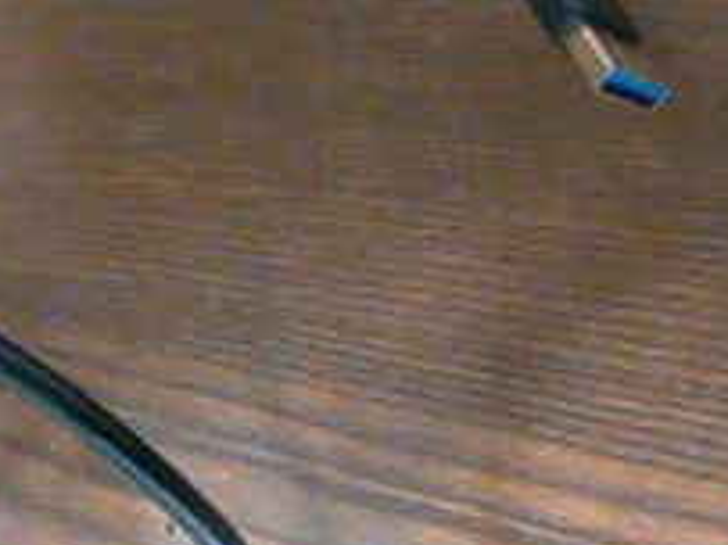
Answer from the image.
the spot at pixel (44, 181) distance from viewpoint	26.3 cm
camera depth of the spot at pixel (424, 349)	20.7 cm
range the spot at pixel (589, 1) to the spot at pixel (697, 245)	4.4 cm
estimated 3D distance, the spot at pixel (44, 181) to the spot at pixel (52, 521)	7.2 cm
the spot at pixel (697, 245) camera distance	18.2 cm
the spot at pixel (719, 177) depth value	18.1 cm
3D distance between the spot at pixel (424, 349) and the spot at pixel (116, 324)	7.3 cm
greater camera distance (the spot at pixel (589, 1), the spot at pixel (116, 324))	the spot at pixel (116, 324)
